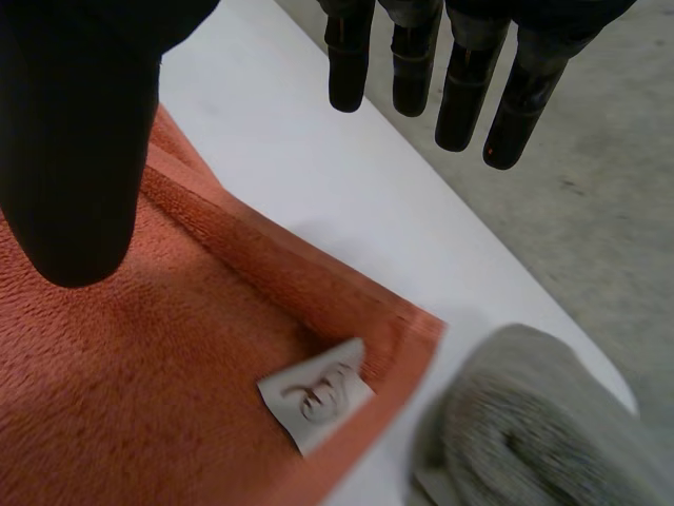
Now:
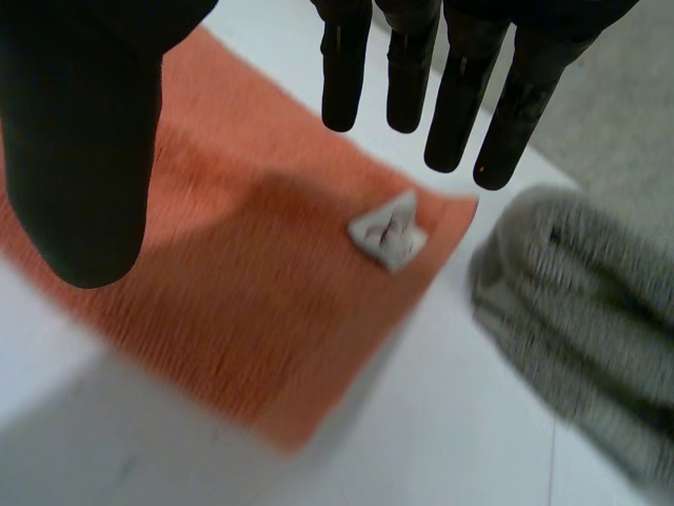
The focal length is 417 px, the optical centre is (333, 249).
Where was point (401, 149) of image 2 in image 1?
[373, 260]
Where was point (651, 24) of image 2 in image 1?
[653, 171]
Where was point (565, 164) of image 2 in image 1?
[554, 290]
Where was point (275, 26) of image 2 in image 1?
[270, 105]
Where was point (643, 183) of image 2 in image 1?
[634, 326]
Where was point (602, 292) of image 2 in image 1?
out of view
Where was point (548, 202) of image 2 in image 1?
[508, 398]
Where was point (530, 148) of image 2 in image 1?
[521, 265]
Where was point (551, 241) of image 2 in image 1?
[505, 449]
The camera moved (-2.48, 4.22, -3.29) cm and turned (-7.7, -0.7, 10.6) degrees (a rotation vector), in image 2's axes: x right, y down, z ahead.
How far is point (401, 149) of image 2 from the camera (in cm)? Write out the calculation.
Match in image 1: (373, 260)
Lens distortion: small
Without the rotation = (373, 260) rotated by (7.7, 0.7, -10.6) degrees = (375, 196)
Shift in y = 196 - 149 = 47 px
Pixels from centre = 196 - 249 = -53 px
Depth = (focal length × move down - pixels from centre × move ahead) / shift = (417 × 4.22 - (-53) × (-3.29)) / 47 = (1759.74 - 174.37) / 47 = 1585.37 / 47 = 33.7 cm
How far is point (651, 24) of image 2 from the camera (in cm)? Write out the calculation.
Match in image 1: (653, 171)
Lens distortion: small
Without the rotation = (653, 171) rotated by (7.7, 0.7, -10.6) degrees = (650, 48)
Shift in y = 48 - 24 = 24 px
Pixels from centre = 48 - 249 = -201 px
Depth = (focal length × move down - pixels from centre × move ahead) / shift = (417 × 4.22 - (-201) × (-3.29)) / 24 = (1759.74 - 661.29) / 24 = 1098.45 / 24 = 45.8 cm
